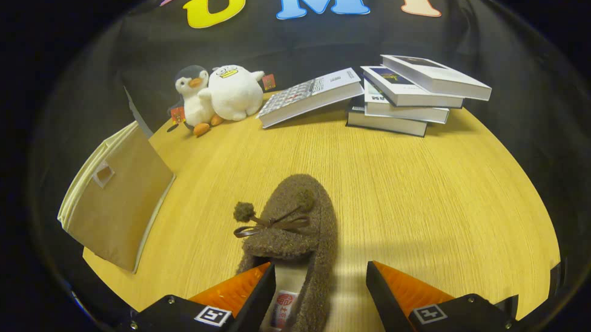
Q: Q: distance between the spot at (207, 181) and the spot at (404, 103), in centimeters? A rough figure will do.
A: around 40 cm
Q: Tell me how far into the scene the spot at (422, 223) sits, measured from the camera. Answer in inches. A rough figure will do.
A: around 8 in
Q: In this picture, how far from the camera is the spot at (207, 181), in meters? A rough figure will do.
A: around 0.37 m
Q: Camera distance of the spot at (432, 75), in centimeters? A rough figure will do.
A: around 26 cm
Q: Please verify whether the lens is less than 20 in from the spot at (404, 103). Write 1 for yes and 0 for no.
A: 1
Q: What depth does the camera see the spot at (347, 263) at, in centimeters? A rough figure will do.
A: around 18 cm
